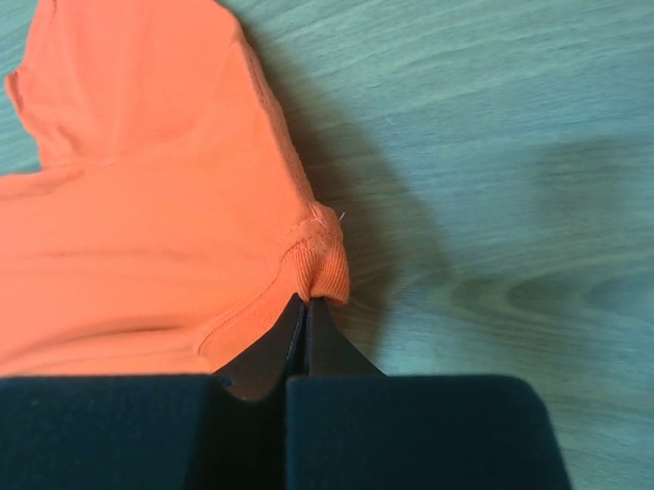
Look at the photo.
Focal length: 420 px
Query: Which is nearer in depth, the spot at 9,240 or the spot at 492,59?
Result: the spot at 492,59
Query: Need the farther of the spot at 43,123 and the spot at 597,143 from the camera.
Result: the spot at 43,123
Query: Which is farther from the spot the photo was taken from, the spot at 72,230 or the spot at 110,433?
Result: the spot at 72,230
